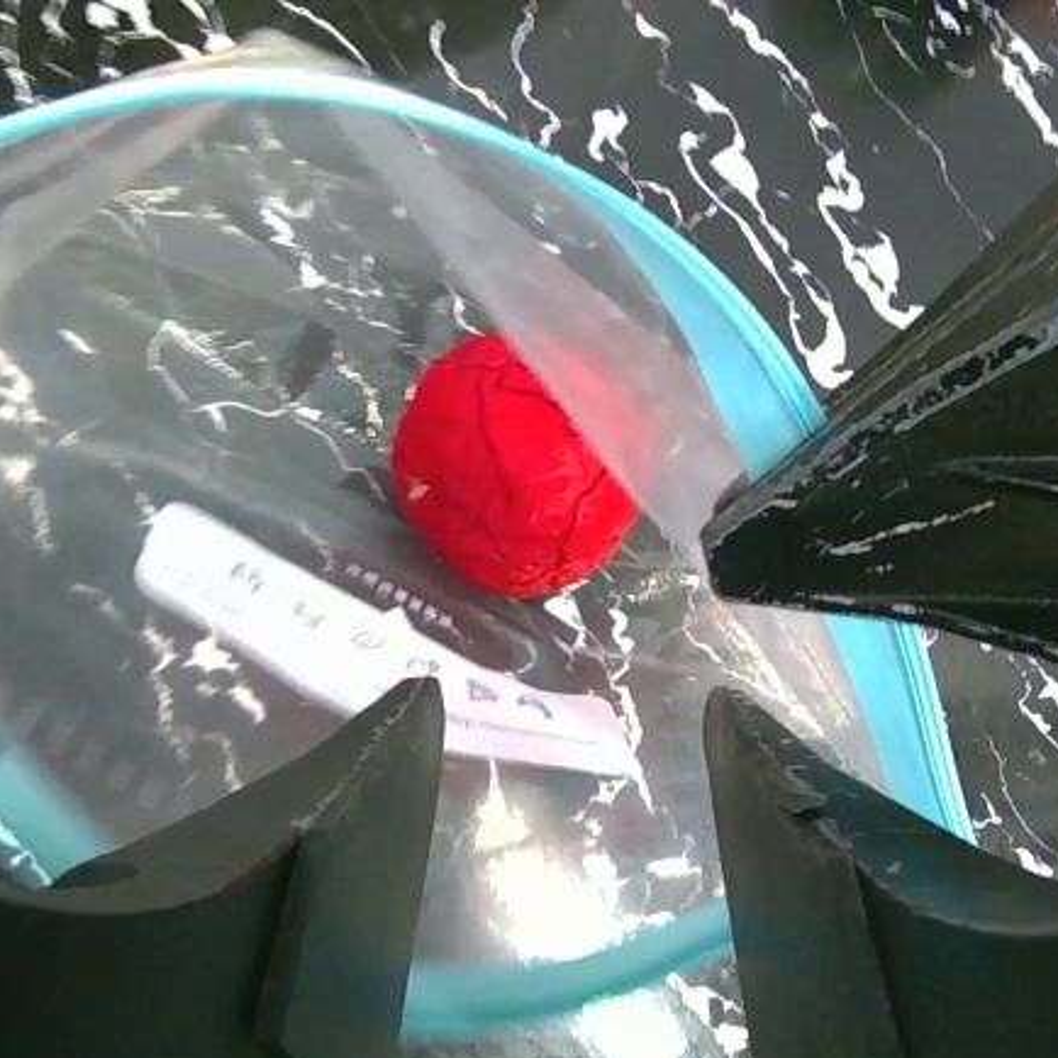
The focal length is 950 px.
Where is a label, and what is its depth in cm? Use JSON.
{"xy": [376, 635], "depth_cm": 26.2}
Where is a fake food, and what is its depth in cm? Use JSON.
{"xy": [510, 464], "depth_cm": 23.3}
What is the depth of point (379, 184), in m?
0.293
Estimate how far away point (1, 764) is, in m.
0.230
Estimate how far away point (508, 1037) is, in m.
0.247
